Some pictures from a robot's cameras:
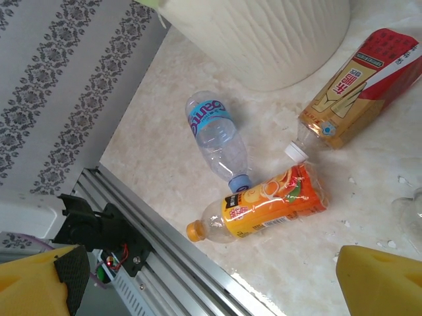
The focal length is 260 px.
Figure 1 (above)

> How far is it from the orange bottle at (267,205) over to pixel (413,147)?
179 mm.
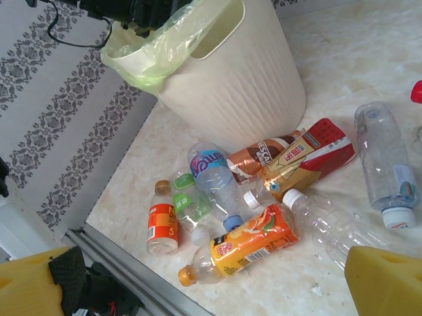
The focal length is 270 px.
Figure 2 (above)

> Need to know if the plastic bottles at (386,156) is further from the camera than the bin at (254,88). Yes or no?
No.
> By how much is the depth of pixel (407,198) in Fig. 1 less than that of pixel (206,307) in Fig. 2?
149 mm.
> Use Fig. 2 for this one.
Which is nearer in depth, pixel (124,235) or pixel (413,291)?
Pixel (413,291).
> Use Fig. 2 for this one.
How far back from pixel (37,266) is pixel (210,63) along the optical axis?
267 mm.
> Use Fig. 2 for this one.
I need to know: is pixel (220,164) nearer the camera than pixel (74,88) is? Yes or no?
Yes.
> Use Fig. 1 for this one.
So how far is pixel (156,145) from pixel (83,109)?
291 mm.
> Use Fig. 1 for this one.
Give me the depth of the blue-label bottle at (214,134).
404 mm.
